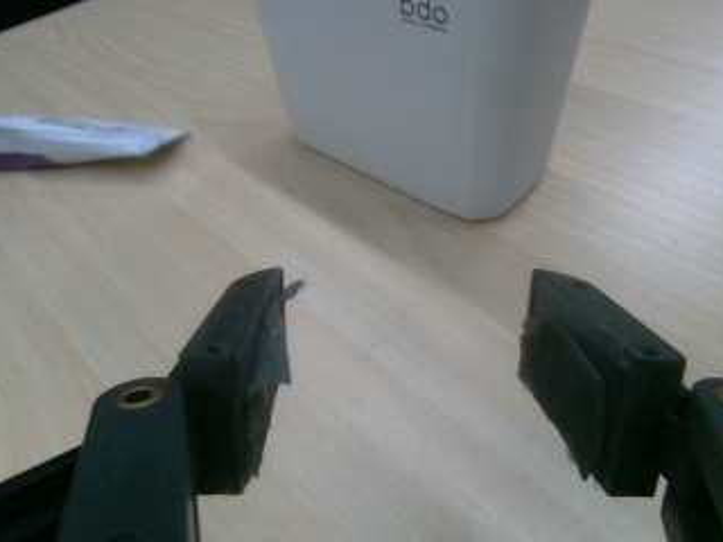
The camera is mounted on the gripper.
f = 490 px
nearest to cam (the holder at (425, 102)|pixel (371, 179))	the holder at (425, 102)
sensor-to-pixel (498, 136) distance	196 mm
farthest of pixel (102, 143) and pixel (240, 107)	pixel (240, 107)
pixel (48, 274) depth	239 mm
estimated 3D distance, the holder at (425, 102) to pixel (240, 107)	167 mm
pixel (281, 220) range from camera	249 mm
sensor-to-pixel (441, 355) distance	191 mm
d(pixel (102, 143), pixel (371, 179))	151 mm
